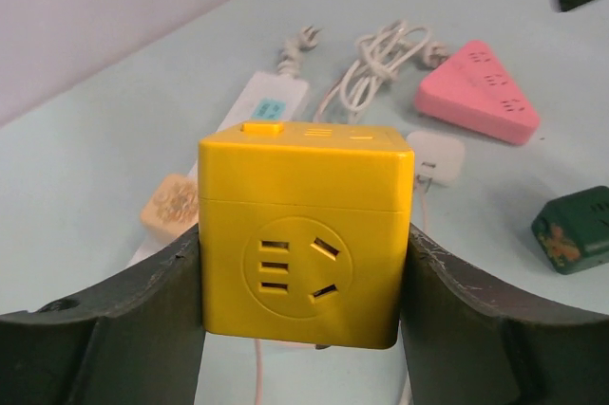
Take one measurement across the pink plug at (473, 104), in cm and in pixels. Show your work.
True size ≈ 11.3 cm
Endpoints: (442, 65), (503, 141)
Size in the image = √((503 - 442)² + (141 - 65)²) = 97 px
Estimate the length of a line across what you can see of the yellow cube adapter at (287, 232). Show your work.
True size ≈ 5.7 cm
Endpoints: (200, 228), (407, 239)
Size in the image = √((407 - 200)² + (239 - 228)²) = 207 px
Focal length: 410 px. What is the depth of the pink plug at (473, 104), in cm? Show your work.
Depth = focal length × true size / size in the image = 410 × 11.3 / 97 = 47.8 cm
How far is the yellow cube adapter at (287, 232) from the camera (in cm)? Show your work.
Depth = focal length × true size / size in the image = 410 × 5.7 / 207 = 11.3 cm
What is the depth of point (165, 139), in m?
0.528
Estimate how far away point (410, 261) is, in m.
0.117
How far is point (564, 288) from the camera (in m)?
0.370
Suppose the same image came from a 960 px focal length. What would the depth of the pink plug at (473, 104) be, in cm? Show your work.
Depth = focal length × true size / size in the image = 960 × 11.3 / 97 = 111.8 cm
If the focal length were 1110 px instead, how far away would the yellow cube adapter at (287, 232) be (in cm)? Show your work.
Depth = focal length × true size / size in the image = 1110 × 5.7 / 207 = 30.6 cm
